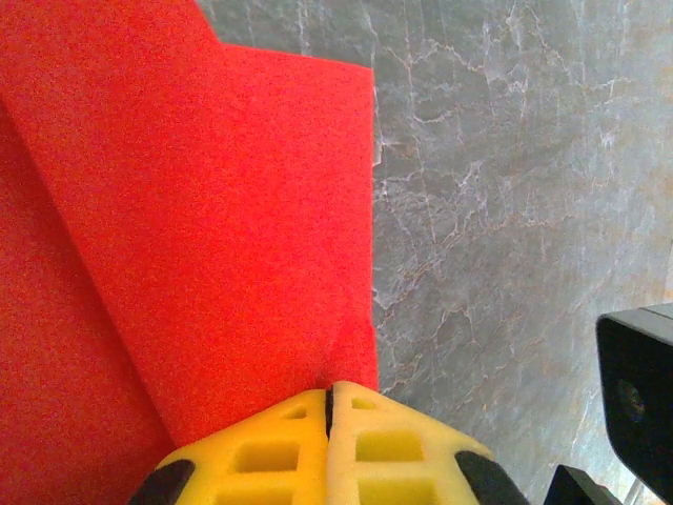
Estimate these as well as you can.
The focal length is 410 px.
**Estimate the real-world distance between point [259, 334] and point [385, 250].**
1.7 inches

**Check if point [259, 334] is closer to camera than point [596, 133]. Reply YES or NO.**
YES

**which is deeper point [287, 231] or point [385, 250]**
point [385, 250]

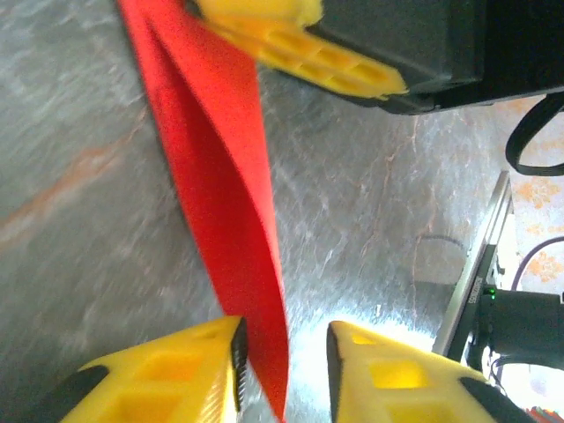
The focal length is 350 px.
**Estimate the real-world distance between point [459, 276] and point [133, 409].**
12.3 inches

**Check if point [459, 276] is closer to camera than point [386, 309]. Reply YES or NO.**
NO

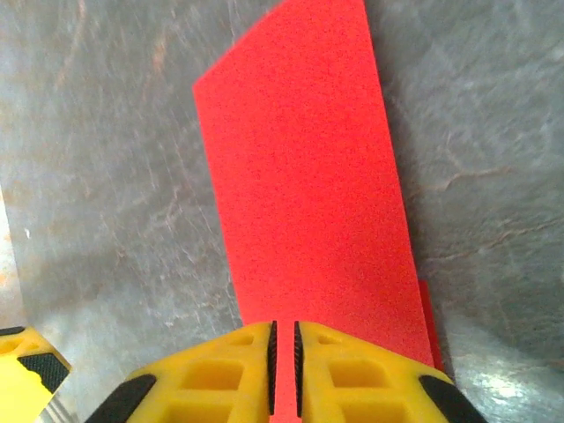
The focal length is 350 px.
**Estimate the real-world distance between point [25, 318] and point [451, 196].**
27.9 inches

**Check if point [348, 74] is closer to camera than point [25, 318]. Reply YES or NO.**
YES

